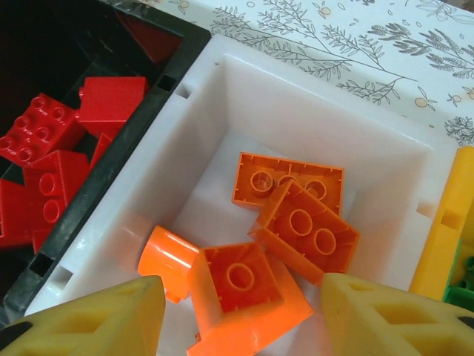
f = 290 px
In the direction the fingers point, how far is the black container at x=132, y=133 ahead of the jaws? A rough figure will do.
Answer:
2 in
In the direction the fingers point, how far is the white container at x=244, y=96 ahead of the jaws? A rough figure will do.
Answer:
3 in
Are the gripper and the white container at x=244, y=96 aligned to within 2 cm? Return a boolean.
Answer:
false
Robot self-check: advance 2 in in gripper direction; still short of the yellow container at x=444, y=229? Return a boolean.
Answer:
false
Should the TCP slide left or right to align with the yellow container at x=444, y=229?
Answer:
right
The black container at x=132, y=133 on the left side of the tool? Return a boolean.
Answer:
true
